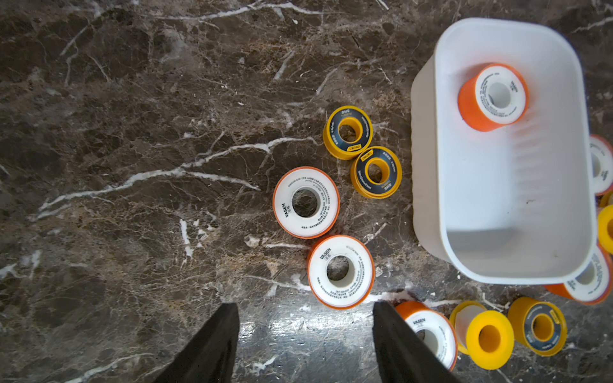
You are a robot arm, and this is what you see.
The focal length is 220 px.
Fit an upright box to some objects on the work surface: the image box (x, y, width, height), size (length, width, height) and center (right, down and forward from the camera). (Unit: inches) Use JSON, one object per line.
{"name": "yellow white tape spool", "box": [450, 301, 64, 69], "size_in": [2.3, 2.2, 1.0], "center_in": [7.7, 5.9, 9.7]}

